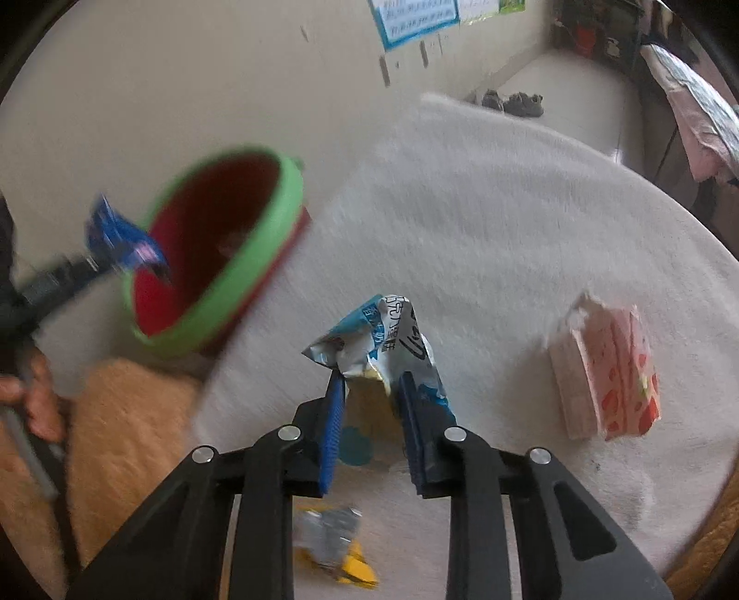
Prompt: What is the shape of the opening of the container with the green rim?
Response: The opening is rounded, appearing as an oval from this angle.

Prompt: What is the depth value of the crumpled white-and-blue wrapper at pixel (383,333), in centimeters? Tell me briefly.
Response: Maybe 11.2 centimeters.

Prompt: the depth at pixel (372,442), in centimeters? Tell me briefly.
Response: About 11.8 centimeters.

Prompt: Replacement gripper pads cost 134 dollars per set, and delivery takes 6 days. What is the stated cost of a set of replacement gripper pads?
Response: A set of replacement gripper pads costs 134 dollars.

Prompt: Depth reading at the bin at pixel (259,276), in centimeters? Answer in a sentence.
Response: I'd say 18.7 centimeters.

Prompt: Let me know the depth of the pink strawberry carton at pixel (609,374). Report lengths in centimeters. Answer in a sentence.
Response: I'd estimate 10.9 centimeters.

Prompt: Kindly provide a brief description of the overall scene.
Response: A black two-jawed gripper is positioned over a white-covered surface on which several crumpled pieces of packaging lie. At the left, another gripping tool holds a blue crumpled item near a round container, and a pale wall and floor are visible in the background.

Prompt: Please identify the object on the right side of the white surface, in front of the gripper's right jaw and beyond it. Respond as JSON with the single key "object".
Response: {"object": "crumpled pink-and-white wrapper or carton with red markings"}

